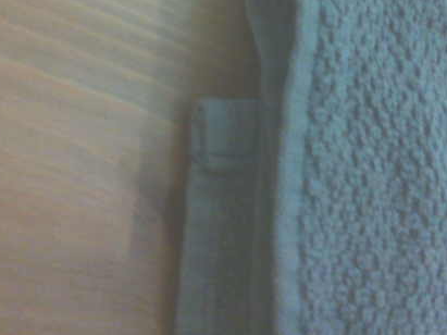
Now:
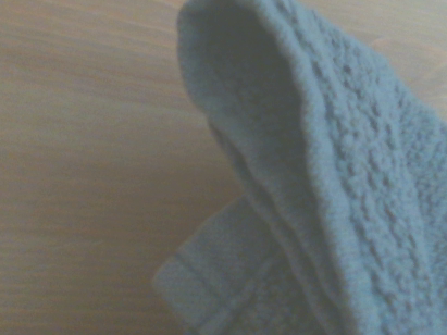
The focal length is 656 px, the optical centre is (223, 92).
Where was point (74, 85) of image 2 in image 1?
out of view
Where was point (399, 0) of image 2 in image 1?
out of view
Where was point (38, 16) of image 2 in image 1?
out of view
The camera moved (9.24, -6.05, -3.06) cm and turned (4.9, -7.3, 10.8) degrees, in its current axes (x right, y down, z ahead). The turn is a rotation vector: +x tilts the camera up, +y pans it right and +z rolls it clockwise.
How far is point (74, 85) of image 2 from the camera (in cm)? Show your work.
Same point in image 1: out of view, so can't triangulate
Depth ≈ 22.1 cm
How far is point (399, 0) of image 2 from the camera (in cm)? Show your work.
Same point in image 1: out of view, so can't triangulate
Depth ≈ 28.8 cm
